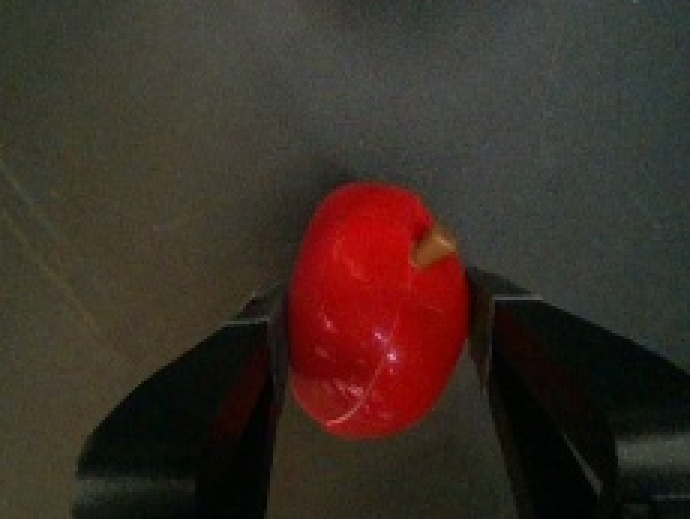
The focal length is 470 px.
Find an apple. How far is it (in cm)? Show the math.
Position in the image: (379, 310)
Opposite edges: (289, 310), (469, 310)
Size in the image = 469 - 289 = 180 px
Actual size ≈ 4.9 cm
Distance from the camera = focal length · actual size / size in the image = 470 · 4.9 / 180 = 12.8 cm
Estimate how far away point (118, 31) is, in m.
0.162
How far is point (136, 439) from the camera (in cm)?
7.4
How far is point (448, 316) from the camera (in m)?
0.125
